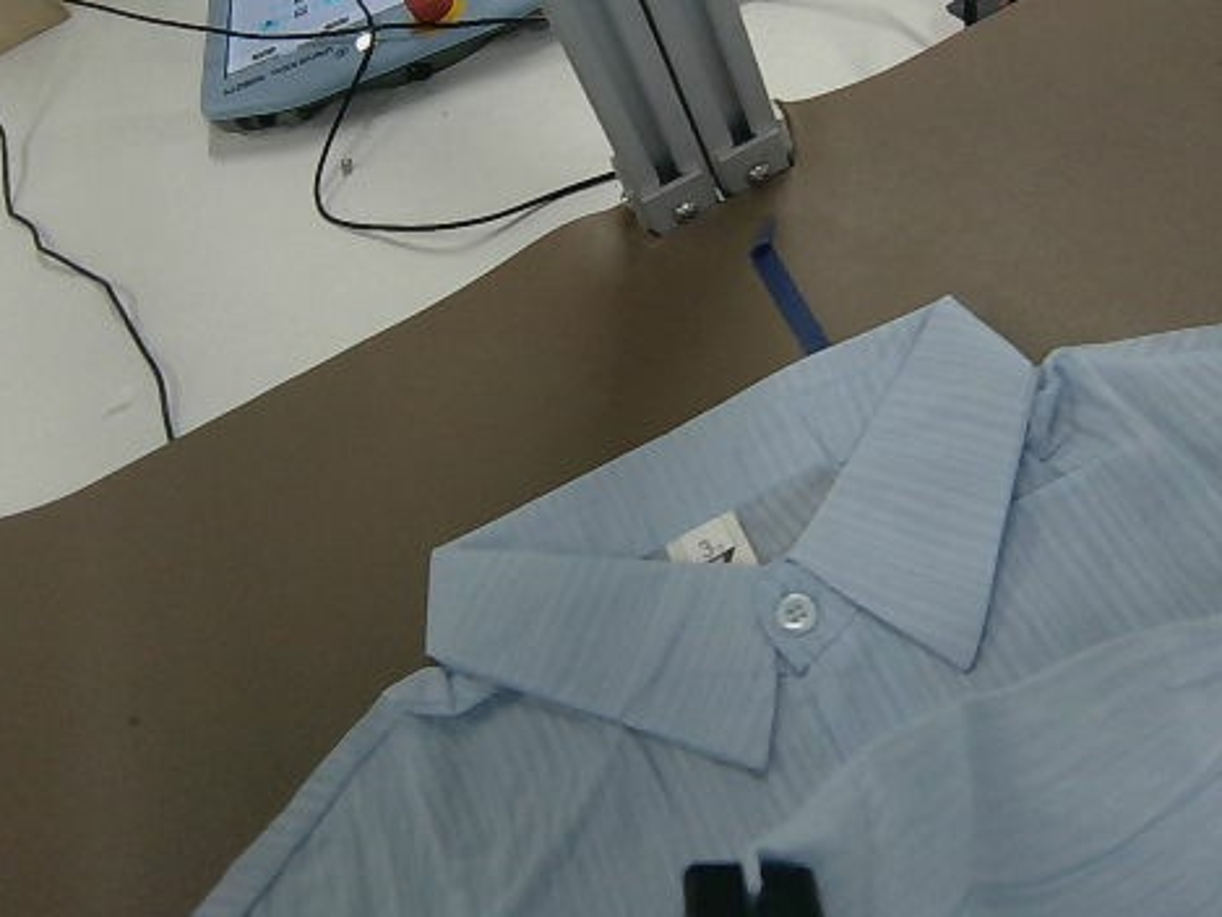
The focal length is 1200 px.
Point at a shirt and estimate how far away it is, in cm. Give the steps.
Position in the image: (965, 514)
Edges: (738, 399), (905, 724)
Size in pixels = sqrt((905 - 738)**2 + (724 - 399)**2) = 365 px
True size ~ 12.3 cm
Depth = focal length * true size / size in pixels = 1200 * 12.3 / 365 = 40.4 cm
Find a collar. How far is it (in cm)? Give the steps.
Position in the image: (553, 610)
Edges: (521, 691), (1019, 447)
Size in pixels = sqrt((1019 - 521)**2 + (691 - 447)**2) = 555 px
True size ~ 17.6 cm
Depth = focal length * true size / size in pixels = 1200 * 17.6 / 555 = 38.1 cm
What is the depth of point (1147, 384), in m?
0.38
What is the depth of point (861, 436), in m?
0.40
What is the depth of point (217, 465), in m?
0.49
